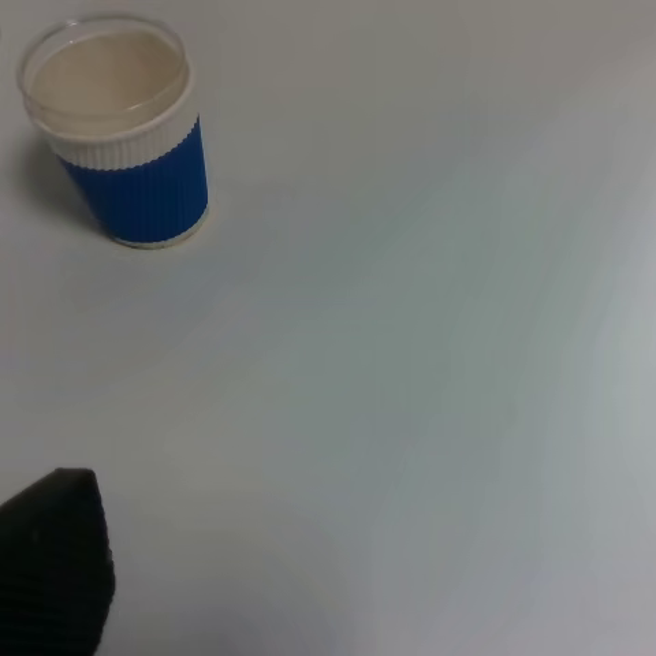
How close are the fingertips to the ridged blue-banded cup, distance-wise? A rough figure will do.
341 mm.

